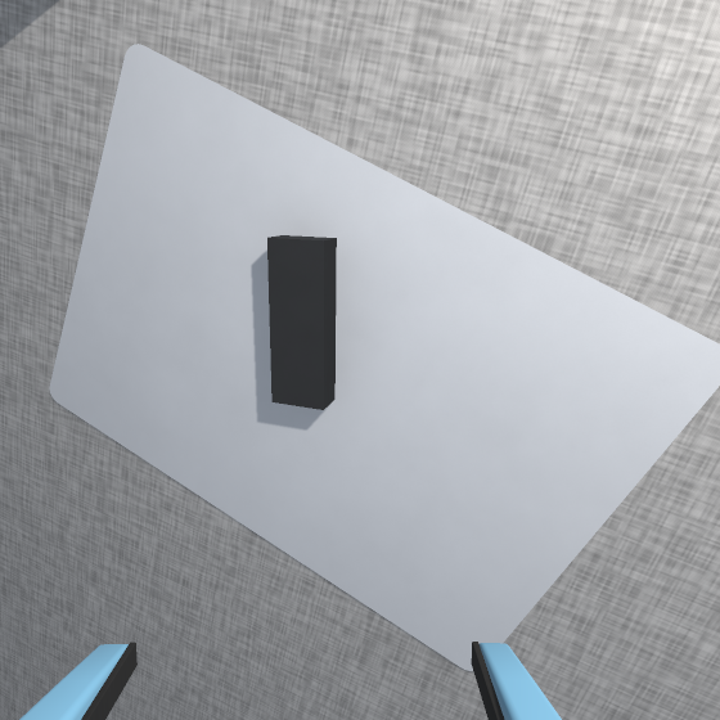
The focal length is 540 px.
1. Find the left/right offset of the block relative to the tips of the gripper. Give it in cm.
left 2.1 centimeters
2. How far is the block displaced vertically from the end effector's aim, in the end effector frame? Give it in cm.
up 5.0 centimeters
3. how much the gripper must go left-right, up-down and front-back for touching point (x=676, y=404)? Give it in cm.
right 17.3 centimeters, then up 1.0 centimeters, then forward 17.4 centimeters
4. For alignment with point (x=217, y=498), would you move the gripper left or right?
left
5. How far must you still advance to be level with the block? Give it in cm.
approx. 21.4 centimeters
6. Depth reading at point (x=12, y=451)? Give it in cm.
approx. 45.2 centimeters
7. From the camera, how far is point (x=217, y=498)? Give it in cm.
approx. 39.2 centimeters
